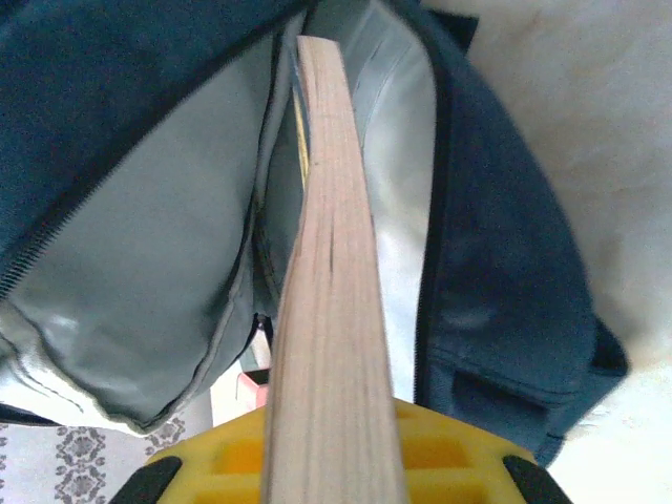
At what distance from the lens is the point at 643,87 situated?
19.4cm

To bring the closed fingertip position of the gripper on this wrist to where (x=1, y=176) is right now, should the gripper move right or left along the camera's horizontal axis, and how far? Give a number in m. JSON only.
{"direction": "left", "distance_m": 0.106}

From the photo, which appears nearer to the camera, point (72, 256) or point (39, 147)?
point (39, 147)

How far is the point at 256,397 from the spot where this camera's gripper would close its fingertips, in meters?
0.38

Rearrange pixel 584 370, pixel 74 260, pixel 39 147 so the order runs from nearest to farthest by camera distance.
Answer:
pixel 39 147 < pixel 584 370 < pixel 74 260

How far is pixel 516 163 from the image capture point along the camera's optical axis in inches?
6.98

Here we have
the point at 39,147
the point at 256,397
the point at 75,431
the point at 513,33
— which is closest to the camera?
the point at 39,147

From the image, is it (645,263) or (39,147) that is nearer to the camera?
(39,147)

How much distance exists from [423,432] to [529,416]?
0.13m

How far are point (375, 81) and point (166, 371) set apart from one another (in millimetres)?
233

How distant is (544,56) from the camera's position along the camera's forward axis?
23.4cm

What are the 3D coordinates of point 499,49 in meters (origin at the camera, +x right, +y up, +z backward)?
(0.103, 0.131, -0.259)

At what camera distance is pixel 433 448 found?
7.1 centimetres

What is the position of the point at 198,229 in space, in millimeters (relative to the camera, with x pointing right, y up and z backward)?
(-90, 18, -271)

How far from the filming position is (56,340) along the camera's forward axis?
0.628ft

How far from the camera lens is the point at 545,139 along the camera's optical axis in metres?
0.23

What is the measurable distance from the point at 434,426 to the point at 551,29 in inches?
9.71

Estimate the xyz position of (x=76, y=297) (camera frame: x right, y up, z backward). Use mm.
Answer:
(-127, -20, -201)

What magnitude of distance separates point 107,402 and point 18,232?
131 millimetres

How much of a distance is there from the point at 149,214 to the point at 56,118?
0.339 feet

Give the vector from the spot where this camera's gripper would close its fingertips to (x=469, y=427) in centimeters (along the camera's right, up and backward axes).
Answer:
(2.3, 0.5, 2.1)

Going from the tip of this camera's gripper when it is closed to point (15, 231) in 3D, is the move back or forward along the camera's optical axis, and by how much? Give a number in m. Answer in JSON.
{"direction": "forward", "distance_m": 0.038}

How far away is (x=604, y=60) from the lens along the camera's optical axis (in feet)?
0.68

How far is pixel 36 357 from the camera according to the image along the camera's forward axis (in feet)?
0.60

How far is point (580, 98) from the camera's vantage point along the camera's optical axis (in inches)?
8.55

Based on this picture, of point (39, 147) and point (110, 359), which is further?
point (110, 359)

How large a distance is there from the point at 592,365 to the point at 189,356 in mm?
239
